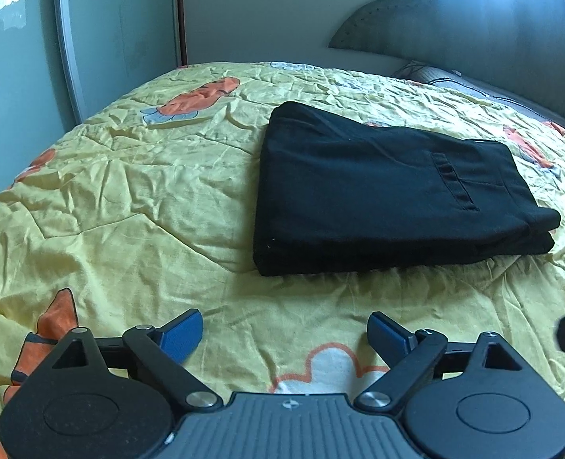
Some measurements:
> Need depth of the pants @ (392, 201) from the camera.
19.9 cm
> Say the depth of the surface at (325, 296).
16.6 cm
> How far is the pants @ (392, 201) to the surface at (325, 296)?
8.5 cm
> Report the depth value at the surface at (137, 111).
36.8 cm
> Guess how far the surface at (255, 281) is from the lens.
17.3 cm
